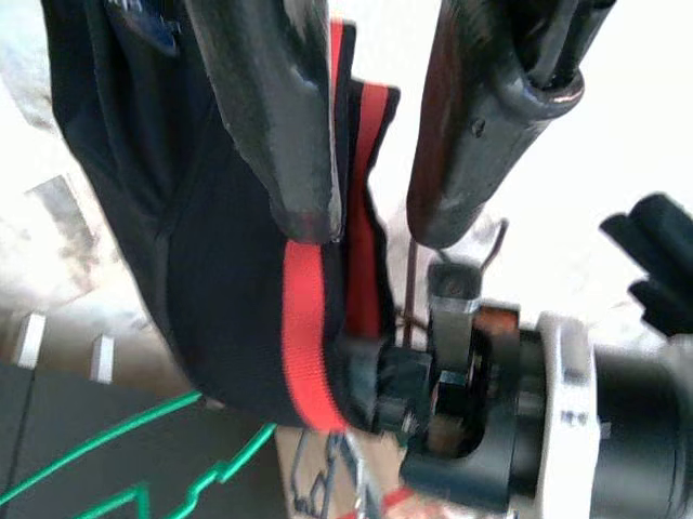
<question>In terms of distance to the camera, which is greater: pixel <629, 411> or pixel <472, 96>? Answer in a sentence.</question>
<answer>Pixel <629, 411> is the farther one.</answer>
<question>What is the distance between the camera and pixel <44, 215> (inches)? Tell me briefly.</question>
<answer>Roughly 34 in from the viewpoint.</answer>
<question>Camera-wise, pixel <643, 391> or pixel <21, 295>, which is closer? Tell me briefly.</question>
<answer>Going with pixel <643, 391>.</answer>
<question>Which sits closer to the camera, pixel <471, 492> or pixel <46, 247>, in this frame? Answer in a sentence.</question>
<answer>Pixel <471, 492> is the nearer one.</answer>
